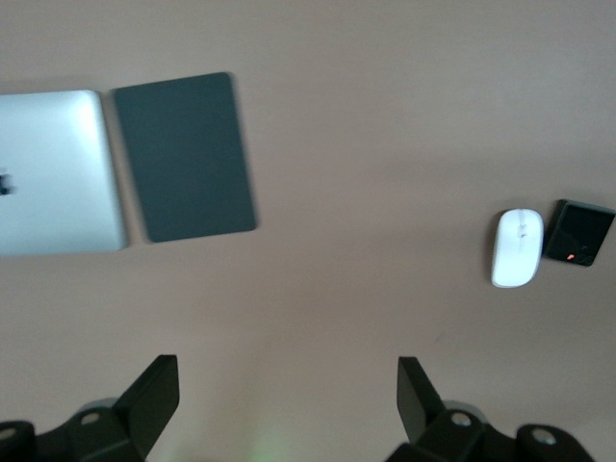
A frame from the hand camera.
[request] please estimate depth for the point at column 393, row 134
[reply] Approx. 48.5 centimetres
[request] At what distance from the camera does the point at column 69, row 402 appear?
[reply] Approx. 59.6 centimetres
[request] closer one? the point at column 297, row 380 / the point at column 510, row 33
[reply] The point at column 510, row 33
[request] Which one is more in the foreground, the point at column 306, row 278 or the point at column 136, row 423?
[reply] The point at column 136, row 423
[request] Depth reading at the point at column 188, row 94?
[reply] Approx. 47.0 centimetres
